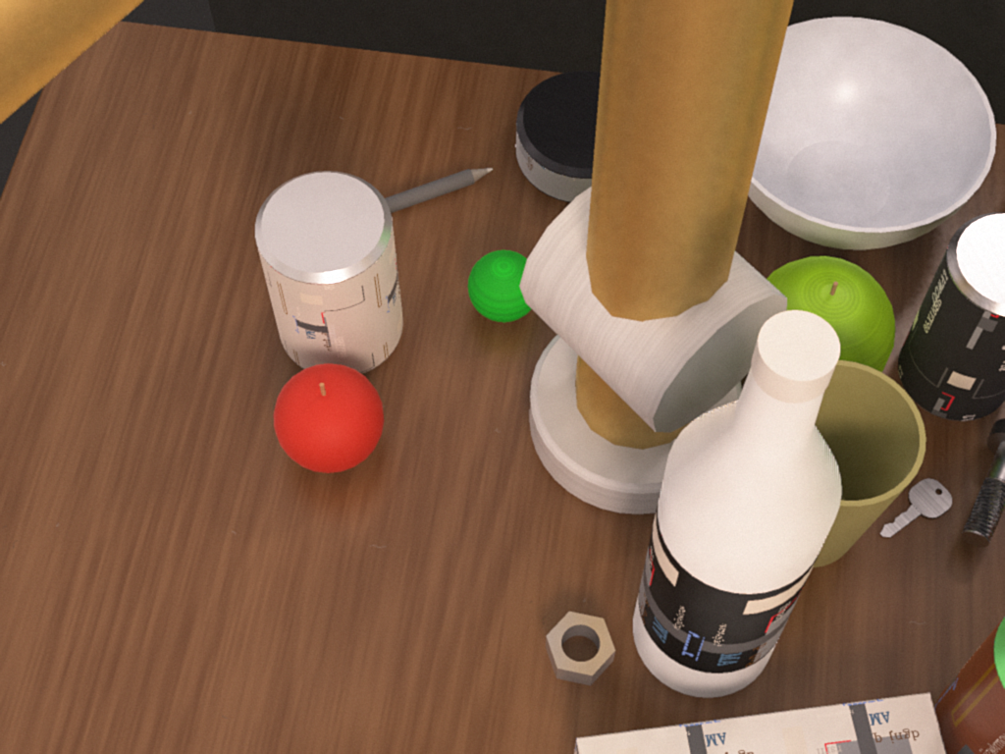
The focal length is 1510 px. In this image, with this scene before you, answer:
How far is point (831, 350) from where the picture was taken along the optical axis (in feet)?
1.80

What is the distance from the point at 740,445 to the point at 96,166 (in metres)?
0.53

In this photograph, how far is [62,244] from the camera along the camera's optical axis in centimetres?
93.5

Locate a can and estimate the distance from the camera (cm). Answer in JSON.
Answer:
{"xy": [331, 270], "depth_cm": 79.4}

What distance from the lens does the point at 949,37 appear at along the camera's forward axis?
4.166 ft

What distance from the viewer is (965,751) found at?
74.4 centimetres

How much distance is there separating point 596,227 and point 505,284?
0.20 metres

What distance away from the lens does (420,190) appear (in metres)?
0.94

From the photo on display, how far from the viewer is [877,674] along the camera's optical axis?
0.80m

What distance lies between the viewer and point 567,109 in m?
0.94

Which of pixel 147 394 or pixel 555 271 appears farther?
pixel 147 394

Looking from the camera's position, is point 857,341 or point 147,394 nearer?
point 857,341

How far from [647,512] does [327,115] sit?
346mm

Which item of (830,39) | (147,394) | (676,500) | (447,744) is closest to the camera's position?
(676,500)

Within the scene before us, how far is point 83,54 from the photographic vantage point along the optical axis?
1.01 m

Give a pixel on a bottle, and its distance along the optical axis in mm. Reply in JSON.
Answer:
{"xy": [741, 517], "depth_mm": 619}

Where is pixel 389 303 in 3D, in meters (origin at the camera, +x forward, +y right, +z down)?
(0.849, -0.064, -0.041)

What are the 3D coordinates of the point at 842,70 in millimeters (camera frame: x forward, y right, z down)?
(962, 217, -196)

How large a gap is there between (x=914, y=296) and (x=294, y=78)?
1.394 feet
